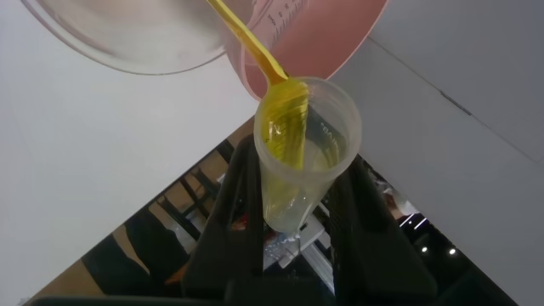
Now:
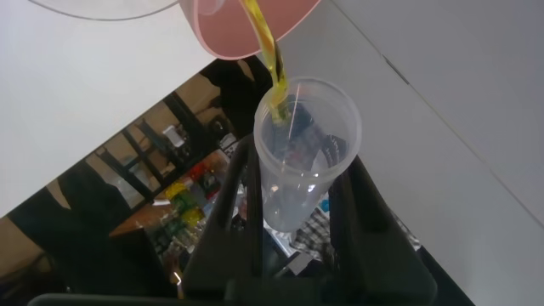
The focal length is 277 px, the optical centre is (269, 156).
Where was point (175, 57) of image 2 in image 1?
[227, 108]
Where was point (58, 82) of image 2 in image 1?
[126, 137]
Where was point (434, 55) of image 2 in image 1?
[498, 82]
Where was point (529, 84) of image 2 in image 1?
out of view
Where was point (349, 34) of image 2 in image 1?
[397, 71]
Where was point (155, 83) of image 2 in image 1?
[209, 133]
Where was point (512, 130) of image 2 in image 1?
out of view
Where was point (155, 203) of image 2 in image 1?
hidden
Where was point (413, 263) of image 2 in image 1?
on the gripper
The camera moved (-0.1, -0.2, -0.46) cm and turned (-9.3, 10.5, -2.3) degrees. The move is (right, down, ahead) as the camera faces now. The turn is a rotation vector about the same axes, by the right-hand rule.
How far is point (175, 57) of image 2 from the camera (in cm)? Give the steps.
Match in image 1: (227, 108)
Lens distortion: small
Without the rotation = (227, 108) rotated by (9.3, -10.5, 2.3) degrees = (173, 53)
Disparity in y = 53 - 57 = -4 px, too small to triangulate
Depth by eye: about 29.8 cm
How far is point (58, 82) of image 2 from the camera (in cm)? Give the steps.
Match in image 1: (126, 137)
Lens distortion: small
Without the rotation = (126, 137) rotated by (9.3, -10.5, 2.3) degrees = (51, 78)
Disparity in x = 51 - 58 = -7 px, too small to triangulate
Depth by eye: about 22.2 cm
